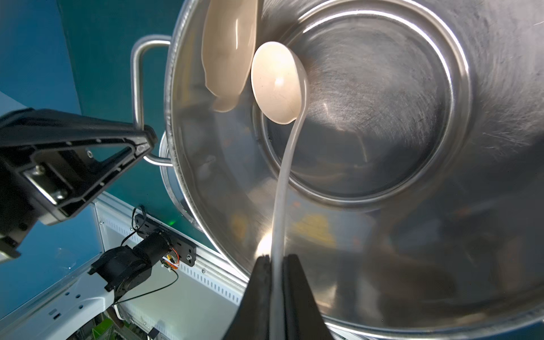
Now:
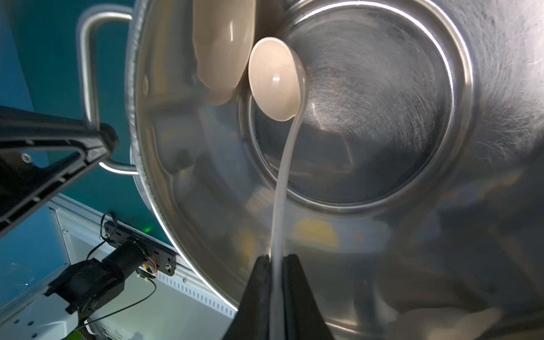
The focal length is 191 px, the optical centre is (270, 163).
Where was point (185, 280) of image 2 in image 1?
[204, 271]
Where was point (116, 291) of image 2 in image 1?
[144, 276]
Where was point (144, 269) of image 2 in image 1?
[168, 259]
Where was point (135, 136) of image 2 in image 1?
[170, 134]
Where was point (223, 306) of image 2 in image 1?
[235, 296]
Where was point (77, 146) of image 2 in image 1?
[129, 142]
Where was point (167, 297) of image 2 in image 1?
[187, 287]
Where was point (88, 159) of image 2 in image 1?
[136, 153]
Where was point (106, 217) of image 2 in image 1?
[137, 210]
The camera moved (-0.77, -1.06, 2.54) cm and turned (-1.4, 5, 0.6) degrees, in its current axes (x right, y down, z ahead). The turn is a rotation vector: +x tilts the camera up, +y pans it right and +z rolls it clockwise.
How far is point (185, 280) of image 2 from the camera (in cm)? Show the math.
Same point in image 1: (204, 271)
Lens distortion: small, but non-square pixels can throw off triangulation
Depth ≈ 45.0 cm
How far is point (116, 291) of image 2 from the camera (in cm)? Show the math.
Same point in image 1: (144, 276)
Lens distortion: small, but non-square pixels can throw off triangulation
Depth ≈ 38.3 cm
